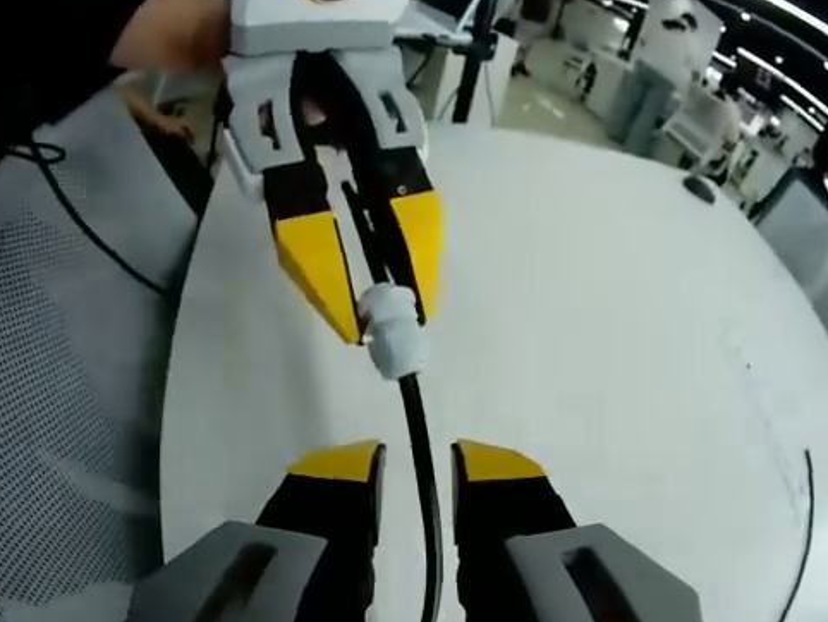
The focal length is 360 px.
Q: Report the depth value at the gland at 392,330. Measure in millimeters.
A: 120 millimeters.
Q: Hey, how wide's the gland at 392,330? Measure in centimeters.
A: 1.8 centimeters.
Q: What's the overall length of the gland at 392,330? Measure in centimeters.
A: 3.2 centimeters.
